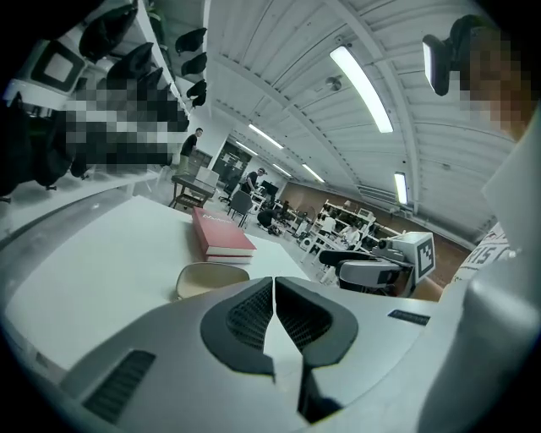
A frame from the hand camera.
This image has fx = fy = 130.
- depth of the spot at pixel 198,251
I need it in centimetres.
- The spot at pixel 198,251 is at a depth of 35.2 centimetres.
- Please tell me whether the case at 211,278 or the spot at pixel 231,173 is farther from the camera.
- Ranking the case at 211,278 and the spot at pixel 231,173 by depth, the farther comes out as the spot at pixel 231,173.
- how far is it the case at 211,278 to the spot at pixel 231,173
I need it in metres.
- The case at 211,278 and the spot at pixel 231,173 are 4.795 metres apart.
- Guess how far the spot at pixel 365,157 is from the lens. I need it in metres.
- The spot at pixel 365,157 appears at a camera distance of 2.467 metres.
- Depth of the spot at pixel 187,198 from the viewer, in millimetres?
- The spot at pixel 187,198 lies at roughly 1894 millimetres from the camera.
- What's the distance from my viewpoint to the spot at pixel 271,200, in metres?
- The spot at pixel 271,200 has a depth from the camera of 4.537 metres.
